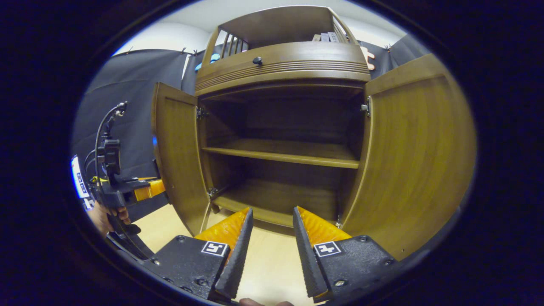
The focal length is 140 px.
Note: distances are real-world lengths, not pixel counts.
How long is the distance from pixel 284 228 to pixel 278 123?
53.8 centimetres

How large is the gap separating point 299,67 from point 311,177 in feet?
1.881

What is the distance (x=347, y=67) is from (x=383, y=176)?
0.892ft

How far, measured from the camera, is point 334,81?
0.782 feet

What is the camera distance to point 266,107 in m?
0.575

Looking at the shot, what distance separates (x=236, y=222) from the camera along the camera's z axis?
0.113 meters

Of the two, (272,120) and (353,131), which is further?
(272,120)

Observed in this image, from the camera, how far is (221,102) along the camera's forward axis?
0.483m

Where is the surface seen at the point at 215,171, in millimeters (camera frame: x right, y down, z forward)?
(-244, 75, 545)

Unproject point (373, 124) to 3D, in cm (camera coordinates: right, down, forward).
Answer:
(20.4, -7.2, 21.2)

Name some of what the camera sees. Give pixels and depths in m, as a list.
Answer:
- brown wooden shoe cabinet (280, 68): 0.267 m
- dark knob (257, 60): 0.268 m

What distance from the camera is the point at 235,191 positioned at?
2.144 ft

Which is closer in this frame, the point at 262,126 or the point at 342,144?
the point at 342,144

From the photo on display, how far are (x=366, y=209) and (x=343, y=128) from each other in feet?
1.243

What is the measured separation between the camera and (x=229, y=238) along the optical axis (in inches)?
3.29

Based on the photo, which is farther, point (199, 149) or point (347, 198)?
point (199, 149)

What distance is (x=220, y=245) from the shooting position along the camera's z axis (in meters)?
0.065

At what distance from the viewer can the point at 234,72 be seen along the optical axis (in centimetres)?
31.4
